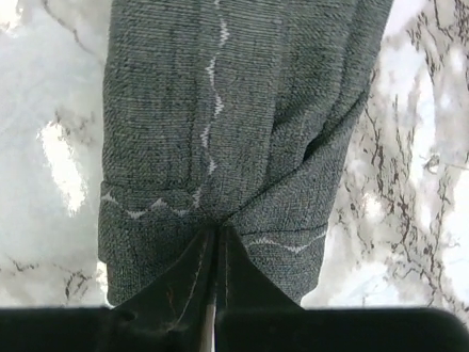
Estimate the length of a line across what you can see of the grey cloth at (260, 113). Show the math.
Physical span: about 8.3 cm
Opposite edges: (104, 108), (357, 117)
Span in the image = sqrt((357 - 104)^2 + (117 - 108)^2) = 253 px
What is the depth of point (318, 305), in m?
0.193
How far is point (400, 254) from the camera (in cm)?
18.5
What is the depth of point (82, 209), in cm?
15.2
